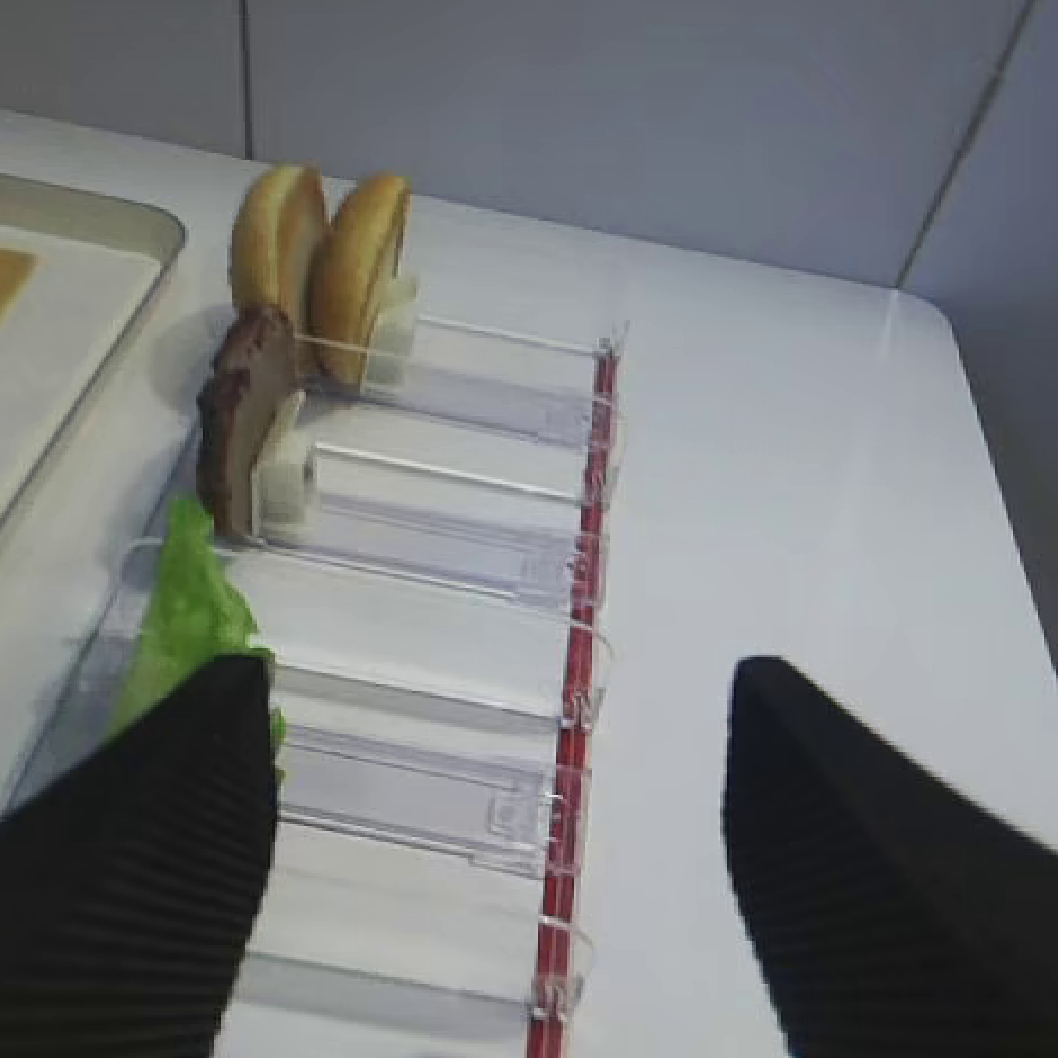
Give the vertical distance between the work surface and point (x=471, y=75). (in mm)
~79 millimetres
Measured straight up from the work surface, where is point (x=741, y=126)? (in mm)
~82 millimetres
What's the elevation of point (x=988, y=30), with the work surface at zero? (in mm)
~157 millimetres
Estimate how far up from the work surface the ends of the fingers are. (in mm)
~245 millimetres
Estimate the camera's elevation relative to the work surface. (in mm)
~348 millimetres
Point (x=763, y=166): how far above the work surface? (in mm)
~62 millimetres
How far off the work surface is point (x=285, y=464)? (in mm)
~45 millimetres
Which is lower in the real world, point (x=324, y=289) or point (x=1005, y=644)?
point (x=1005, y=644)
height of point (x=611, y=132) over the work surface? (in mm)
~63 millimetres
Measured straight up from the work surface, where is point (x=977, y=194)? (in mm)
~75 millimetres
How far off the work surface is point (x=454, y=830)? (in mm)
~0 millimetres
